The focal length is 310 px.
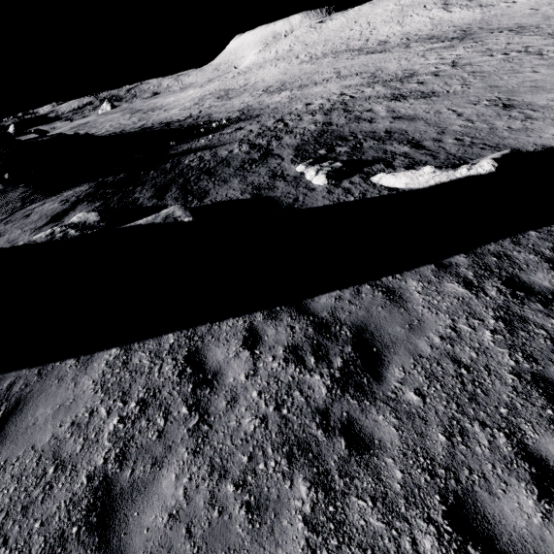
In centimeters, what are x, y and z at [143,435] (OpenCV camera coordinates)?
(-189, 222, 439)

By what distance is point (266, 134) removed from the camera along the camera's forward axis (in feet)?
62.7

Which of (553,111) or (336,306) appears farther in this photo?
(553,111)

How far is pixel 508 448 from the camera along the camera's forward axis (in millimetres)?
3629

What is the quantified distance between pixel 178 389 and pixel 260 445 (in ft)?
5.40

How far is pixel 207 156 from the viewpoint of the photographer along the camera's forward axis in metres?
16.8

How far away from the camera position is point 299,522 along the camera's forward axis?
3369mm

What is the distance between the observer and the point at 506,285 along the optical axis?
5.63 meters

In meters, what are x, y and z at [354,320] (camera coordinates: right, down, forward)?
(1.37, 0.76, 5.51)

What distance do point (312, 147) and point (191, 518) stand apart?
14.7 m

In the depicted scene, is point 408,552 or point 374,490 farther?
point 374,490

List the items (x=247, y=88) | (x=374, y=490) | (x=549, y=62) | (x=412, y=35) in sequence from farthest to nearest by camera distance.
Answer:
1. (x=247, y=88)
2. (x=412, y=35)
3. (x=549, y=62)
4. (x=374, y=490)

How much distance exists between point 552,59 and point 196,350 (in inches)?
1075

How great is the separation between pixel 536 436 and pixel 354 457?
212 centimetres

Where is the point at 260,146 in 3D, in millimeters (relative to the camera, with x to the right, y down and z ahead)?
(-910, -7204, 16920)

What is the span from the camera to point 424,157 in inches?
450

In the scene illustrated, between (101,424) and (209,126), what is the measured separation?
25496 millimetres

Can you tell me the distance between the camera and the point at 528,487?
3325 millimetres

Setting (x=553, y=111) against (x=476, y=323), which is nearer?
(x=476, y=323)

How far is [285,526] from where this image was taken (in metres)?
3.36

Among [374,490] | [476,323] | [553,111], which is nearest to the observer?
[374,490]

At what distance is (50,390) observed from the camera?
17.2 feet

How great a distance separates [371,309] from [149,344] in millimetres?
4133
